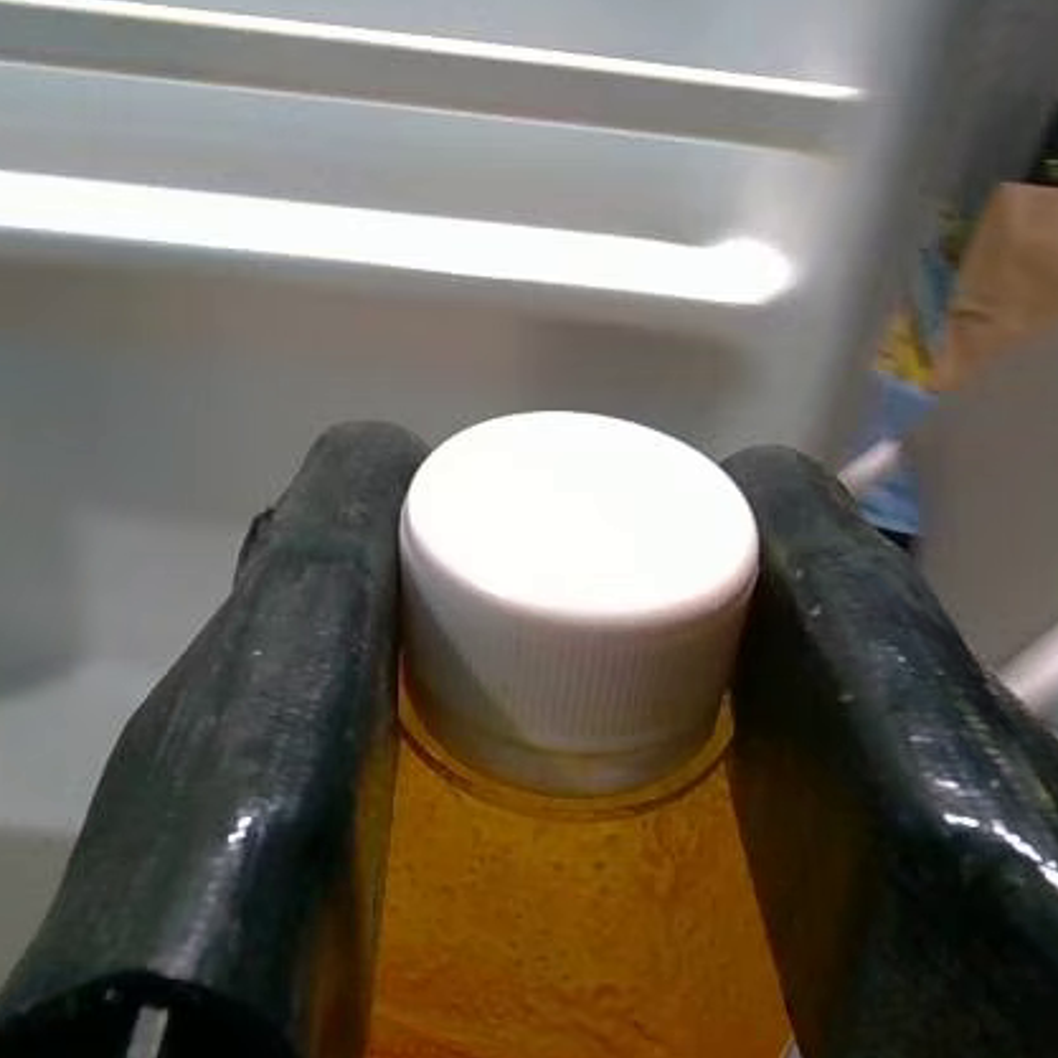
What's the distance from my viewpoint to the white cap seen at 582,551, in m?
Roughly 0.075 meters from the viewpoint.

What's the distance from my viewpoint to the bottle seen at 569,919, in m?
Roughly 0.083 meters from the viewpoint.

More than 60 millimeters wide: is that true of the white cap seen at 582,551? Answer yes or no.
No

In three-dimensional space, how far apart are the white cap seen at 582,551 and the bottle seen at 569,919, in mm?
About 32 millimeters, straight-line.

